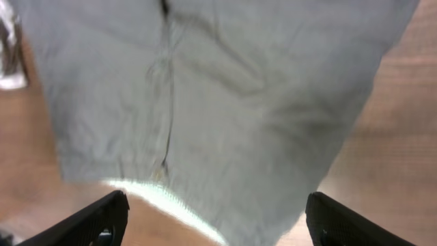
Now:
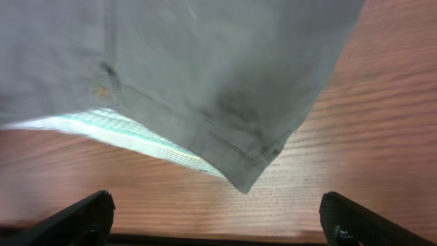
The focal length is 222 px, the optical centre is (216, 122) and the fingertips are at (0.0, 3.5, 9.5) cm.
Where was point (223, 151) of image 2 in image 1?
[233, 232]
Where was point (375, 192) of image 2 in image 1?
out of view
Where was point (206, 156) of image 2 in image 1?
[222, 231]
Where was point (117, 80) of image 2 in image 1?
[166, 169]
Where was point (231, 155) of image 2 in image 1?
[239, 237]
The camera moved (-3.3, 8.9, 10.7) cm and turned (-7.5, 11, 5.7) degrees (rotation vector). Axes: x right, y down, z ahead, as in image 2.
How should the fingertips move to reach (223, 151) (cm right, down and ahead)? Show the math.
Same point in image 1: (233, 232)
Lens distortion: small
With the camera's turn undone = (233, 232) rotated by (7.5, -11, -5.7) degrees = (199, 198)
Parallax in y = 198 - 151 = 47 px
Pixels from centre = 198 - 122 = 76 px
Depth = (focal length * move down - pixels from centre * move ahead) / parallax = (222 * 8.9 - 76 * 10.7) / 47 = (1975.8 - 813.2) / 47 = 1162.6 / 47 = 24.7 cm
Right of the camera = (x - centre x) * depth / focal length = (223 - 216) * 24.7 / 222 = 0.8 cm
Down from the camera = (y - centre y) * depth / focal length = (151 - 122) * 24.7 / 222 = 3.2 cm
From the fingertips = (right, down, depth) - fingertips = (0.8, 3.2, 24.7) - (0.0, 3.5, 9.5) = (0.8, -0.3, 15.2) cm
Would closing now pinch that exact spot? no
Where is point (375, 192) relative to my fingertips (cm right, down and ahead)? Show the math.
Same point in image 1: out of view, so can't triangulate
Estimated depth ≈ 23.2 cm
Right of the camera ≈ 16.9 cm
Down from the camera ≈ 7.4 cm
From the fingertips = (right, down, depth) - fingertips = (16.9, 7.4, 23.2) - (0.0, 3.5, 9.5) = (16.9, 3.9, 13.7) cm
Would closing now pinch that exact spot? no
